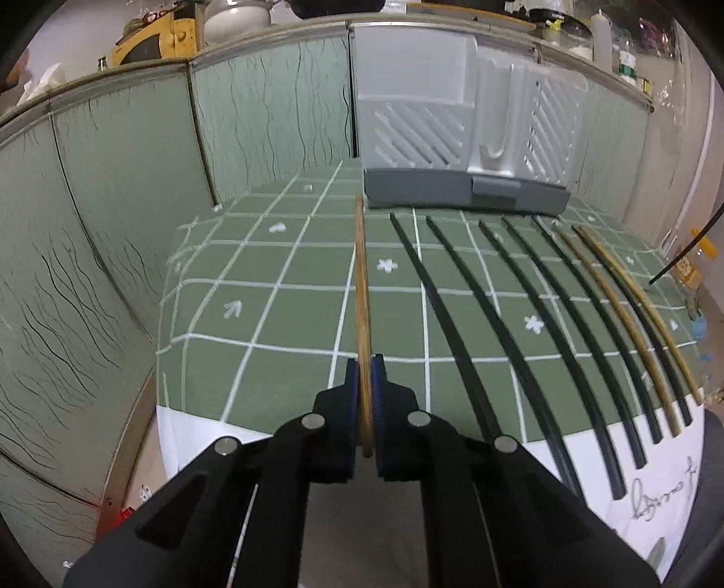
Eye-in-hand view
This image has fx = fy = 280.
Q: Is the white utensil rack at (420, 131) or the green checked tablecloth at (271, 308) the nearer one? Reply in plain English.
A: The green checked tablecloth sits closer.
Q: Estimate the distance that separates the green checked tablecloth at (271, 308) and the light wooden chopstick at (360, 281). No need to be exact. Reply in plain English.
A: Roughly 6 cm.
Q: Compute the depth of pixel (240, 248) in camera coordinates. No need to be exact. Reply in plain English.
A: The depth is 22 cm.
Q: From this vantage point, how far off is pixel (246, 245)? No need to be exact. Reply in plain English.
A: I'd say 22 cm.
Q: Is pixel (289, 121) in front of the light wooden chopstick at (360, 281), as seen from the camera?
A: no
